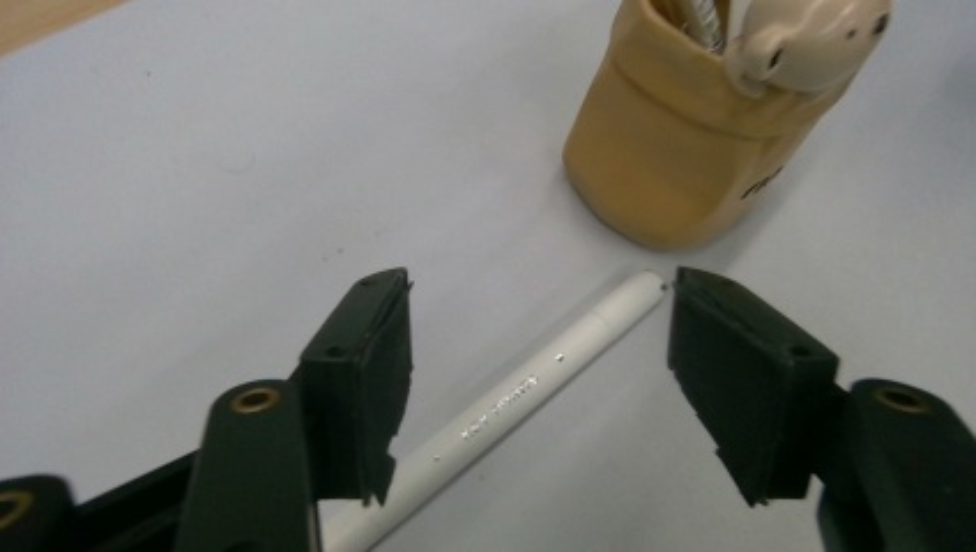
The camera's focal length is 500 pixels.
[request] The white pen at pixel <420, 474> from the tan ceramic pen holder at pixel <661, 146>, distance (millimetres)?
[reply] 119
